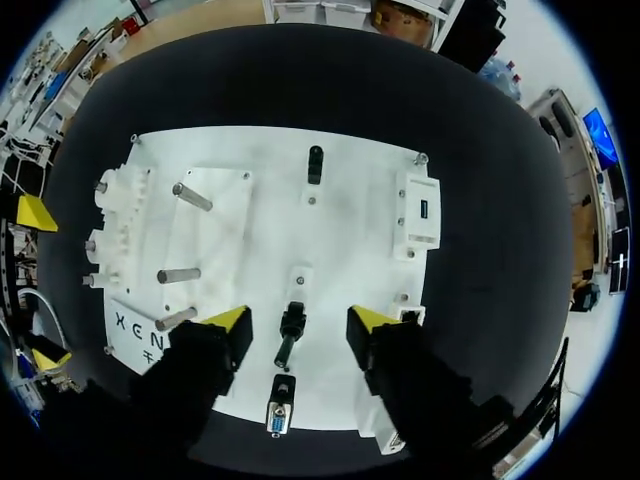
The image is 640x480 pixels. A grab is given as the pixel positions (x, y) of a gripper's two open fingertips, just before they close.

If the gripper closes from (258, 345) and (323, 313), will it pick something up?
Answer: Yes

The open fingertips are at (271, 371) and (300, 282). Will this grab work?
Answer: Yes

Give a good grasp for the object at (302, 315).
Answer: [[247, 316], [336, 338]]

